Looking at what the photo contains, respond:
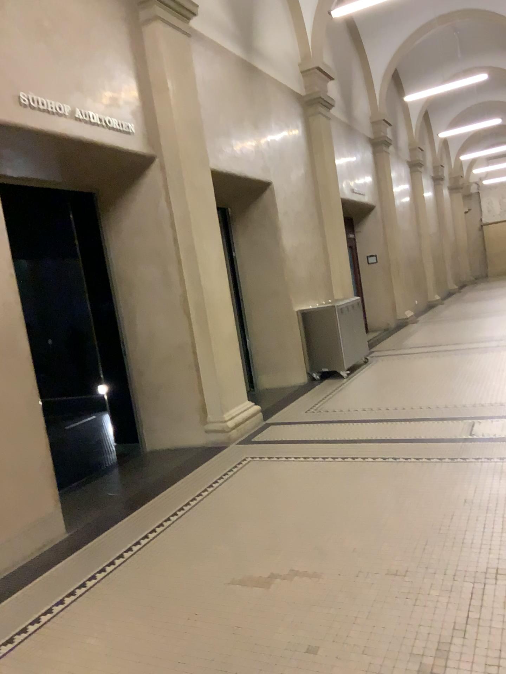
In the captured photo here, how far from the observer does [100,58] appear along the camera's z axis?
182 inches

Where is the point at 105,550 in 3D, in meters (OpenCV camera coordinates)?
(-0.87, 1.32, 3.36)

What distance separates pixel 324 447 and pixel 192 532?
1.60 m

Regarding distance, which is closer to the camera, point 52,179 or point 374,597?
point 374,597

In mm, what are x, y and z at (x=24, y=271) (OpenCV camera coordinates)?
(-1788, -459, 4406)

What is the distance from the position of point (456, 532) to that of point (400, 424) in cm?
194

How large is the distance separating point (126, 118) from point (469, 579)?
428 cm

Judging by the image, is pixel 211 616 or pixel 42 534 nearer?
pixel 211 616

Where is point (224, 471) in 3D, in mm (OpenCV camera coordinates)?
(-220, 1125, 4457)

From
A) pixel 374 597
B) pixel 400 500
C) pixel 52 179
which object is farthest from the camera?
pixel 52 179

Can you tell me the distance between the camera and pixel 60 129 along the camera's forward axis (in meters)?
4.05

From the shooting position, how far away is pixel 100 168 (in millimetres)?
4809

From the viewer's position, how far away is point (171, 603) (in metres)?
2.67

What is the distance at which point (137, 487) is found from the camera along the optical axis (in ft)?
14.5

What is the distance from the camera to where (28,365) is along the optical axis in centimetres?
360

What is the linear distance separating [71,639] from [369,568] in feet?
4.59

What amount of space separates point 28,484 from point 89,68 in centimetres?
319

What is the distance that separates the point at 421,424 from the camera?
15.4ft

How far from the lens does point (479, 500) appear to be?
3223 mm

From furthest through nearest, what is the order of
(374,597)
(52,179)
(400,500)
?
(52,179) → (400,500) → (374,597)

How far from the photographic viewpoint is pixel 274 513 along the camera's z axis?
3514mm

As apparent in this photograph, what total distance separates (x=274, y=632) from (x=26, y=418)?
205cm
